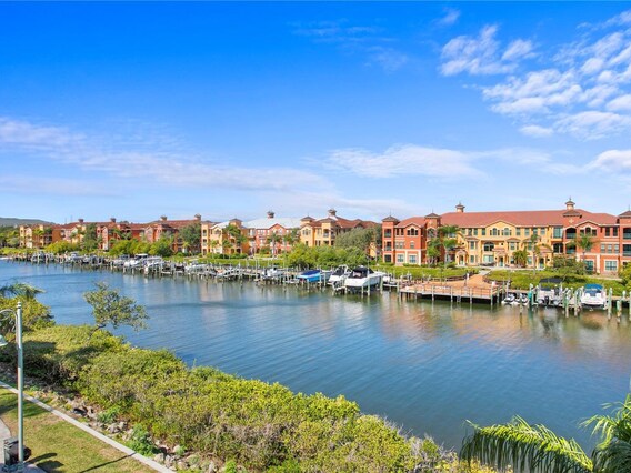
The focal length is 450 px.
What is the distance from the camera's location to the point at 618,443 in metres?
5.77

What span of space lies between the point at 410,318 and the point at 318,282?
86.7ft

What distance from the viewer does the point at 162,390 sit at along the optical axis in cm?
1365

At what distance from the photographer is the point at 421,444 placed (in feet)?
36.8

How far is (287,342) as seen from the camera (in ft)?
101

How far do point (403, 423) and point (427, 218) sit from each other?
56.6 m

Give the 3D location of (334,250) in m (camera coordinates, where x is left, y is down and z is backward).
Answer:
(-3.07, 2.21, -70.92)

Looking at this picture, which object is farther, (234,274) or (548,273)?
(234,274)

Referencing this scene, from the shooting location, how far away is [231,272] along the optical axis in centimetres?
7238

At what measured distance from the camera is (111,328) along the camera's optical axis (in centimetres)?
3523

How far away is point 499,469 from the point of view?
7444 mm

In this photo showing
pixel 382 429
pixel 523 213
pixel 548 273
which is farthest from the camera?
pixel 523 213

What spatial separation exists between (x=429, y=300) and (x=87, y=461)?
41949 mm

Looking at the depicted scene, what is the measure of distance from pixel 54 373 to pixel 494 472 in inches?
649

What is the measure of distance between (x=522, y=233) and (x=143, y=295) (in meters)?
52.7

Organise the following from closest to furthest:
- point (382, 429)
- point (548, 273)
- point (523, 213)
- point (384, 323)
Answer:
point (382, 429) < point (384, 323) < point (548, 273) < point (523, 213)

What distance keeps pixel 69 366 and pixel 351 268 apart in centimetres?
4945

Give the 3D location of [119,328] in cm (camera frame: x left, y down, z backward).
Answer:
(1499, 703, -3467)

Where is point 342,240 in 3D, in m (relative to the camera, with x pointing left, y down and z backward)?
(-4.78, 0.72, -79.16)

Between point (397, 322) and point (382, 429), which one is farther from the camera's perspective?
point (397, 322)

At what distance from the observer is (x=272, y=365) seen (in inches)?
1001

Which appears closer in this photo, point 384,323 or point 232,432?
point 232,432

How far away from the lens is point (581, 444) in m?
16.2
